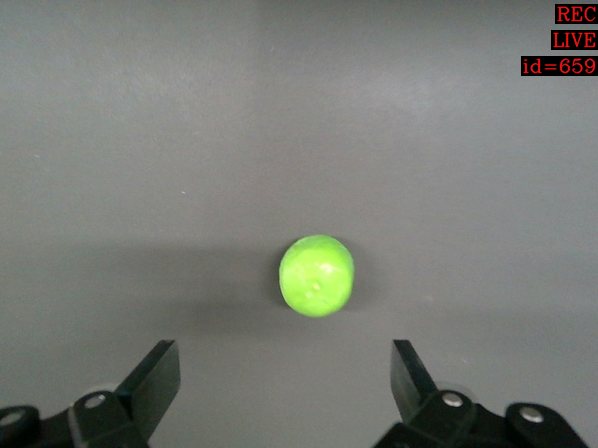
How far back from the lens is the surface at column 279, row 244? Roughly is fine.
Approximately 40 cm.
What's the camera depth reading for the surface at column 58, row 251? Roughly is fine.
Approximately 41 cm.
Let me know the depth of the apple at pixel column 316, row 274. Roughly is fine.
Approximately 33 cm.
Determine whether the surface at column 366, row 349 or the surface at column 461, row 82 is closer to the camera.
The surface at column 461, row 82.
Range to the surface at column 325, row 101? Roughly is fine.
Approximately 37 cm.
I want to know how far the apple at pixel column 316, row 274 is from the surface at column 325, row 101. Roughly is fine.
Approximately 18 cm.
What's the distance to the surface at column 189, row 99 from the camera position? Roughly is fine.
Approximately 37 cm.
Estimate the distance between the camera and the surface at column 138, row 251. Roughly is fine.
Approximately 40 cm.
